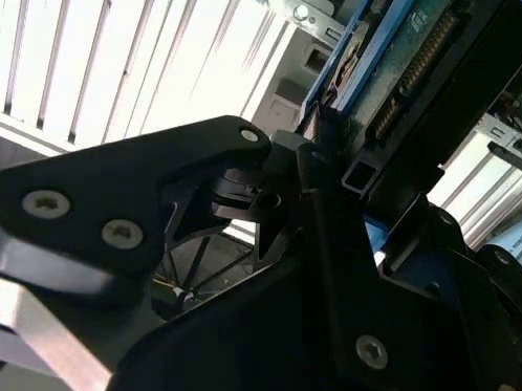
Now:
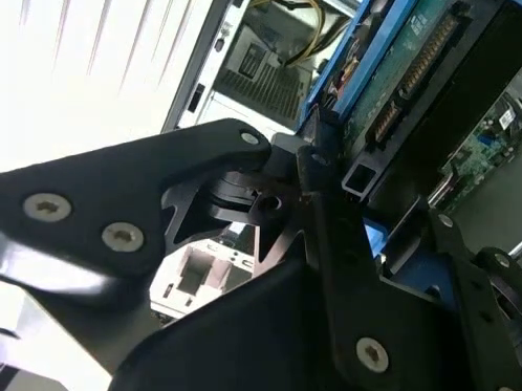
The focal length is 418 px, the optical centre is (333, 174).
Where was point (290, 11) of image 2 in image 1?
out of view
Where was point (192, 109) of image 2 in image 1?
out of view
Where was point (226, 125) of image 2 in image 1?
on the gripper
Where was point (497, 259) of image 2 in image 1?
on the gripper
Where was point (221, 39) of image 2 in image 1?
out of view
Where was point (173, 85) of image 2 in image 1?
out of view
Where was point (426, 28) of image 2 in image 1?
moved
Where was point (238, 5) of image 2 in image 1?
out of view
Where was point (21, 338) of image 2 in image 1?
on the gripper
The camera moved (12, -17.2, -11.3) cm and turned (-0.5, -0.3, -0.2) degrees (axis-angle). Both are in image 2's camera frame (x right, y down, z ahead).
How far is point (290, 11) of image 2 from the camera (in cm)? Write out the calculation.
Match in image 1: out of view, so can't triangulate
Depth ≈ 43.7 cm
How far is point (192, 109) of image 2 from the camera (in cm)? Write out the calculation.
Match in image 1: out of view, so can't triangulate
Depth ≈ 32.8 cm
